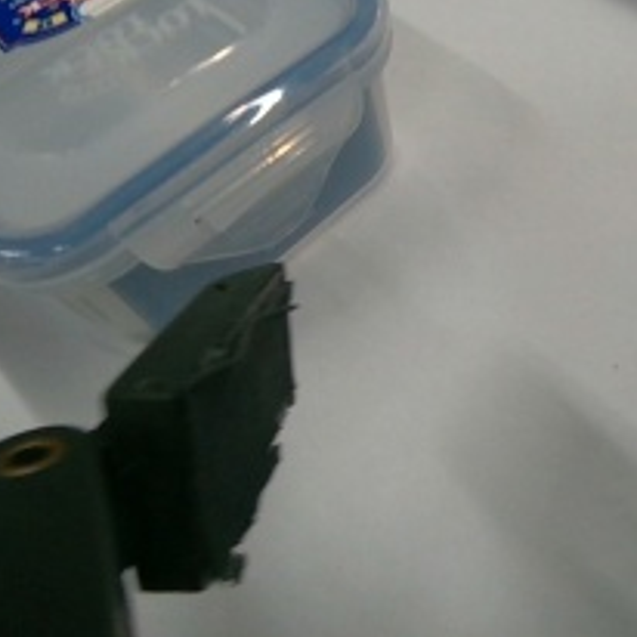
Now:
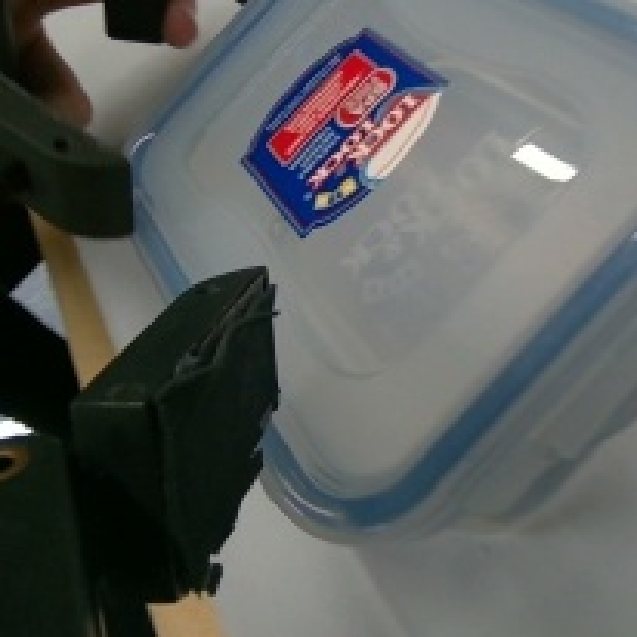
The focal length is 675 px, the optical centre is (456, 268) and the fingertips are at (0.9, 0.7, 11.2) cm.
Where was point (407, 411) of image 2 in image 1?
[84, 175]
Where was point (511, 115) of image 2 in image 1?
out of view
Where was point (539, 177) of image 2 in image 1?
[226, 30]
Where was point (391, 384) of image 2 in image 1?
[73, 158]
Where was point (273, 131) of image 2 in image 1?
out of view
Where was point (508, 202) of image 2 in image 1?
[198, 43]
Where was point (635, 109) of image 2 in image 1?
out of view
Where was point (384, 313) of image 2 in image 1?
[76, 110]
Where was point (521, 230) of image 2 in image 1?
[204, 62]
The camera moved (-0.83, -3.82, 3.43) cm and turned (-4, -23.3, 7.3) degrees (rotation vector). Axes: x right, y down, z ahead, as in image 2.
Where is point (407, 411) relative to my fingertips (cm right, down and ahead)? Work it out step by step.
Match in image 1: (84, 175)
Lens distortion: small
Corrected for the turn = (84, 175) rotated by (4, 23.3, -7.3) degrees = (378, 167)
Shift in y = 167 - 411 = -244 px
Pixels from centre = 167 - 268 = -101 px
Depth = (focal length · move down - pixels from centre · move ahead) / shift = (675 · (-3.82) - (-101) · 3.43) / (-244) = (-2578.5 - (-346.43)) / (-244) = -2232.07 / (-244) = 9.1 cm
Right of the camera = (x - centre x) · depth / focal length = (407 - 456) · 9.1 / 675 = -0.7 cm
Down from the camera = (y - centre y) · depth / focal length = (411 - 268) · 9.1 / 675 = 1.9 cm
From the fingertips = (right, down, depth) - fingertips = (-0.7, 1.9, 9.1) - (0.9, 0.7, 11.2) = (-1.6, 1.2, -2.1) cm
Would the fingertips close on that exact spot? yes
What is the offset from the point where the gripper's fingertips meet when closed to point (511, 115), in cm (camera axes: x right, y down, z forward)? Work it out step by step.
Match in image 1: out of view, so can't triangulate
Estimated depth ≈ 10.4 cm
Right of the camera = (x - centre x) · depth / focal length = (511 - 456) · 10.4 / 675 = 0.8 cm
Down from the camera = (y - centre y) · depth / focal length = (115 - 268) · 10.4 / 675 = -2.4 cm
From the fingertips = (right, down, depth) - fingertips = (0.8, -2.4, 10.4) - (0.9, 0.7, 11.2) = (-0.1, -3.1, -0.8) cm
Would the fingertips close on that exact spot? no
